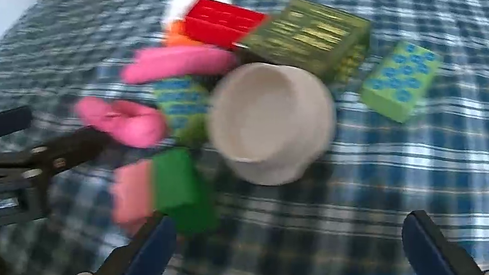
Prompt: Splitting the image with a vertical line between the white cup at pixel (x=270, y=115) and the green block at pixel (x=396, y=86), is the white cup at pixel (x=270, y=115) in the right or left part?
Response: left

Prompt: If the green block at pixel (x=396, y=86) stays put and the white cup at pixel (x=270, y=115) is nudged sideways toward it, is the white cup at pixel (x=270, y=115) nudged left or right?
Response: right

